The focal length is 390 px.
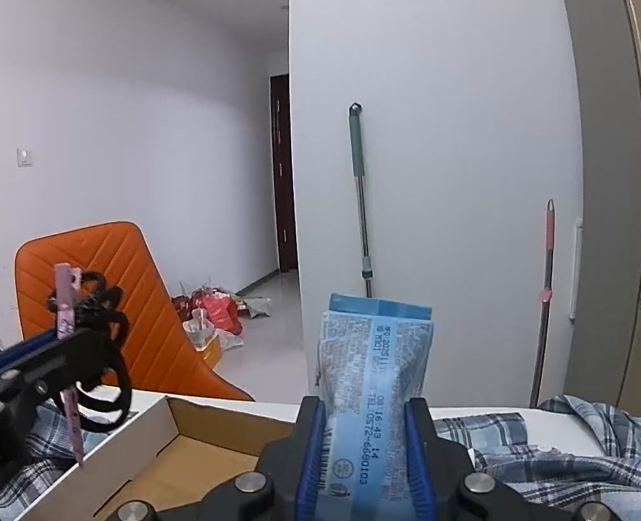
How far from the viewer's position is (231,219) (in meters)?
3.391

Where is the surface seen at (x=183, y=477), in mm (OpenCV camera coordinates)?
(-106, 156, 245)

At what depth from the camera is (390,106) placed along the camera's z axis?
1.173 meters

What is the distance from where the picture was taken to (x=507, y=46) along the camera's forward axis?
3.319ft

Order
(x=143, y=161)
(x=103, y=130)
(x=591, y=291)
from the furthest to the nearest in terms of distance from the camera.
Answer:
1. (x=143, y=161)
2. (x=103, y=130)
3. (x=591, y=291)

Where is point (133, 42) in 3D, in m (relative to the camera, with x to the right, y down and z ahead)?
(-1.220, -1.425, 2.021)

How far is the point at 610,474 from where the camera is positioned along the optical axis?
0.506ft

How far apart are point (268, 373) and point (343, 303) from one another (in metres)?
2.021

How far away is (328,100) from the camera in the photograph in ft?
4.026

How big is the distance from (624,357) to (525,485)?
758 mm

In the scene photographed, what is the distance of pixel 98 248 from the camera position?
2.687 ft

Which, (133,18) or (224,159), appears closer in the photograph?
(133,18)

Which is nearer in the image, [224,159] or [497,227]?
[497,227]

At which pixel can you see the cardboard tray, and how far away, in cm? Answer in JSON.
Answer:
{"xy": [208, 456], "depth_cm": 26.9}

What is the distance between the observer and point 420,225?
1216mm

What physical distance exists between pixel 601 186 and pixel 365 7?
0.931 meters

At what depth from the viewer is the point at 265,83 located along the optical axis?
3911 mm

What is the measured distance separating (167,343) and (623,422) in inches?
35.64
